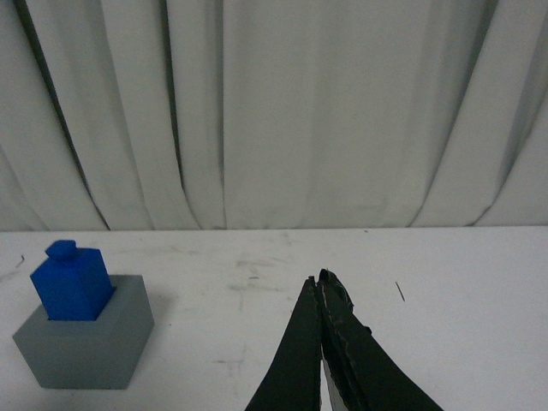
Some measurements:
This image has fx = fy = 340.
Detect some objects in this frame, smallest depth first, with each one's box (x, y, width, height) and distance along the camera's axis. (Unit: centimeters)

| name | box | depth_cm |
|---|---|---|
| blue block with knob | [31, 240, 82, 81] | 31.1 |
| gray block | [13, 275, 141, 114] | 32.5 |

